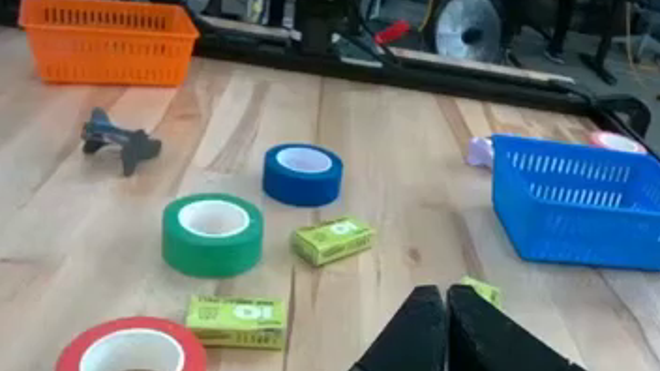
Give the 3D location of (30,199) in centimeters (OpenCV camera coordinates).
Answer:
(-19.5, 1.0, 42.6)

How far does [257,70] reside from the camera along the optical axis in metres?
0.720

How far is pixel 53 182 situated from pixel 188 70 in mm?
270

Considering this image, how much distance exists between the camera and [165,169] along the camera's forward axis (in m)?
0.488

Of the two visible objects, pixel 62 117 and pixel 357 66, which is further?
pixel 357 66

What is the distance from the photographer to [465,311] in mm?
91

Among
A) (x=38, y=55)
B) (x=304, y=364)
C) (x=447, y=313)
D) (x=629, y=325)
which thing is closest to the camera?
(x=447, y=313)

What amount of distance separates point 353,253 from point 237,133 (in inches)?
7.82

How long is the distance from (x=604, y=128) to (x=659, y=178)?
25.2 centimetres

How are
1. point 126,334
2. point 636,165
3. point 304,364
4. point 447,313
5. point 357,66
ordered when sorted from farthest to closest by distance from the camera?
1. point 357,66
2. point 636,165
3. point 304,364
4. point 126,334
5. point 447,313

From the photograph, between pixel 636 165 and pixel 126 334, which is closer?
pixel 126 334

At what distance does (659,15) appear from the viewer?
159.81 inches

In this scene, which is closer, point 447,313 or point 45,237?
point 447,313

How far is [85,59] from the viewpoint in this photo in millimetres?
595

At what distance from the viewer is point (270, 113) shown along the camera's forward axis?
615 mm

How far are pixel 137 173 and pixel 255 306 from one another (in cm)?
19.1

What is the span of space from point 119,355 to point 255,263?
0.371 feet

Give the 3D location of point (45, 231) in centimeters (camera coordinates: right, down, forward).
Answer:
(-17.3, 2.9, 39.6)

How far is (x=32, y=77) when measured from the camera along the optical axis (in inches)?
23.93

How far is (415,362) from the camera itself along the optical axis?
0.074 m

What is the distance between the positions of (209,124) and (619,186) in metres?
0.370

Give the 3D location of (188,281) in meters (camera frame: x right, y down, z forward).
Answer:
(-0.082, 0.057, 0.370)

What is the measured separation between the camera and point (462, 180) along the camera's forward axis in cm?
54.1
